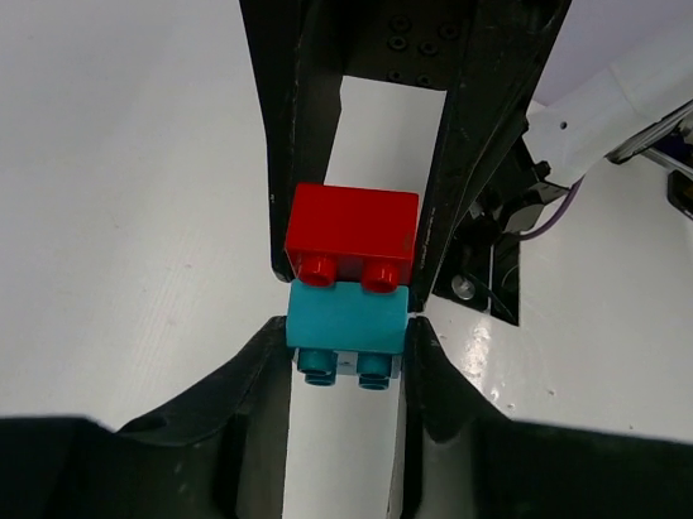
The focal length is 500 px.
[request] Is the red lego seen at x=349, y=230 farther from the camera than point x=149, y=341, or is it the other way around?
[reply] point x=149, y=341
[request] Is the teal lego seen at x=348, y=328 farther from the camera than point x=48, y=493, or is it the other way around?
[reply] teal lego seen at x=348, y=328
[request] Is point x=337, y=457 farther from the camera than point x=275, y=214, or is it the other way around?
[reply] point x=337, y=457
